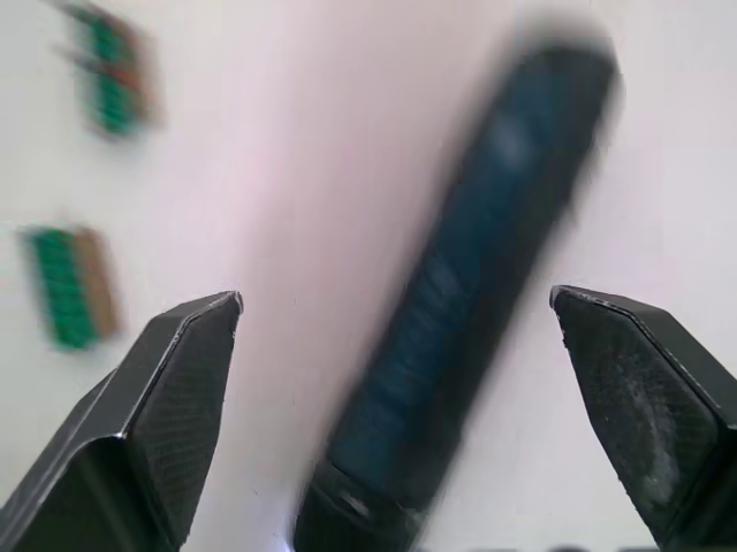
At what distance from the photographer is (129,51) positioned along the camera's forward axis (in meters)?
0.18

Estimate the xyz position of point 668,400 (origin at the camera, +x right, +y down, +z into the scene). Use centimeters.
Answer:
(4.5, 1.9, 6.6)

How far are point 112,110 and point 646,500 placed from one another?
0.21 meters

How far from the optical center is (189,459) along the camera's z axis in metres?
0.07

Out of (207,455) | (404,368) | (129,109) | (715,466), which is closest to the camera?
(715,466)

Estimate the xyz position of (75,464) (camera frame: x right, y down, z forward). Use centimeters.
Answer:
(-3.6, 2.4, 5.5)

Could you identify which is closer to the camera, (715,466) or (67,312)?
(715,466)

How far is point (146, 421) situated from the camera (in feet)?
0.20

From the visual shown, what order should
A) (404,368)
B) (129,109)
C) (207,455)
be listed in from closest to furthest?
(207,455), (404,368), (129,109)

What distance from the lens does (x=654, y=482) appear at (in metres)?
0.07

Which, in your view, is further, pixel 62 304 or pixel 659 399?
pixel 62 304

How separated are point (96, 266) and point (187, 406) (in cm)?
13.7

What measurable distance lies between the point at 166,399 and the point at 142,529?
0.062 feet

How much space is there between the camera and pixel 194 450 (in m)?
0.07

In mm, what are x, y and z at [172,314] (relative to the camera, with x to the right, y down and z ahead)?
(-34, 7, 78)

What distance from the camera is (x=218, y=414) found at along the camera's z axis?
8.8 centimetres

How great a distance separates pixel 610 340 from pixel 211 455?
77 millimetres

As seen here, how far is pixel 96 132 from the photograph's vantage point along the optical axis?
0.600 feet

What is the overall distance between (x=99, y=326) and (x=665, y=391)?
0.19 m

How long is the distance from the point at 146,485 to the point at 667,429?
3.00 inches

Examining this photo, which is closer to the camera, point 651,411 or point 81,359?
point 651,411

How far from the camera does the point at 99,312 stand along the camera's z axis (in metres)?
0.18

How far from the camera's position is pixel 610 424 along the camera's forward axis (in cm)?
8.1
